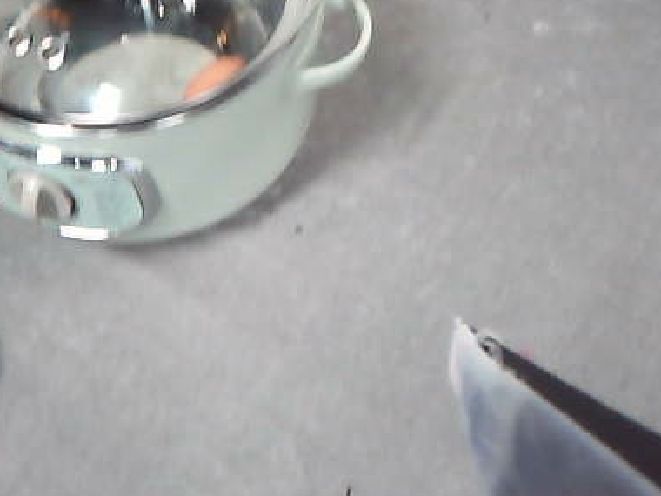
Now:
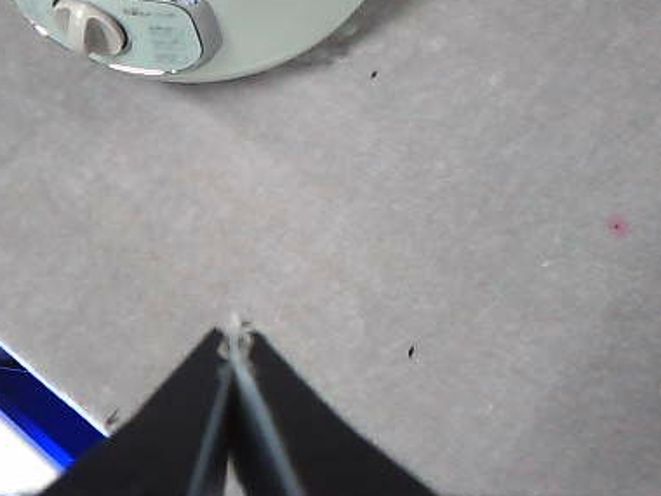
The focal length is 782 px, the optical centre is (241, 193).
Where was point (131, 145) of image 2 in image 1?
[76, 305]
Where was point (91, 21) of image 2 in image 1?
[42, 191]
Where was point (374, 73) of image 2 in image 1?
[299, 229]
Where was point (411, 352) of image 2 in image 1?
[349, 492]
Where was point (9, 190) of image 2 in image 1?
out of view
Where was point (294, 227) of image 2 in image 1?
[233, 375]
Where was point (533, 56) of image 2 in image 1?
[437, 209]
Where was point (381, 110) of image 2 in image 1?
[307, 262]
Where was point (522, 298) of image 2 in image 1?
[448, 431]
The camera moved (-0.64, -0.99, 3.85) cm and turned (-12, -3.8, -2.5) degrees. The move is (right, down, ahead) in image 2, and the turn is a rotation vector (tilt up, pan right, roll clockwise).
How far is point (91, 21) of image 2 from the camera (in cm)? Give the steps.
Same point in image 1: (42, 191)
Lens distortion: small
Without the rotation = (42, 191) rotated by (12, 3.8, 2.5) degrees = (96, 18)
Parallax in x = 96 - 91 = 5 px, too small to triangulate
Depth by eye ≈ 38.5 cm
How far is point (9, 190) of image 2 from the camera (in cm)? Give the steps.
Same point in image 1: out of view, so can't triangulate
Depth by eye ≈ 46.2 cm
